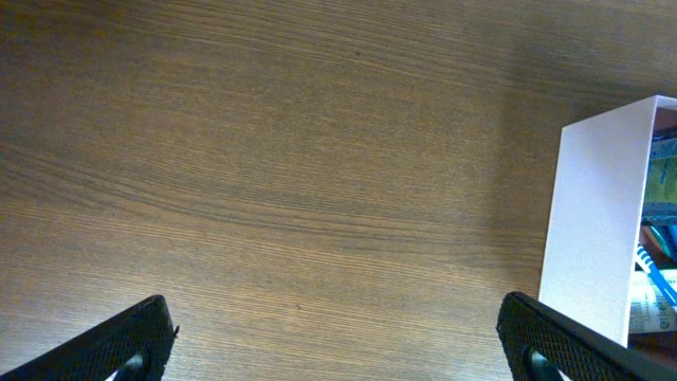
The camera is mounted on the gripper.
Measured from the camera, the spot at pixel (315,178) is 32.0 cm away.
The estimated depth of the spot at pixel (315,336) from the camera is 31.0 cm.
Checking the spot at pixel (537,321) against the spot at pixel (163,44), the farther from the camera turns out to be the spot at pixel (163,44).
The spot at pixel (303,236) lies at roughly 31.6 cm from the camera.
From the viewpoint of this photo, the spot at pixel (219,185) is 31.6 cm away.
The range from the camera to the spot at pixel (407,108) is 32.9 cm.
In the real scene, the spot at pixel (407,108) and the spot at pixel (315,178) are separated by 11.0 cm, point to point.
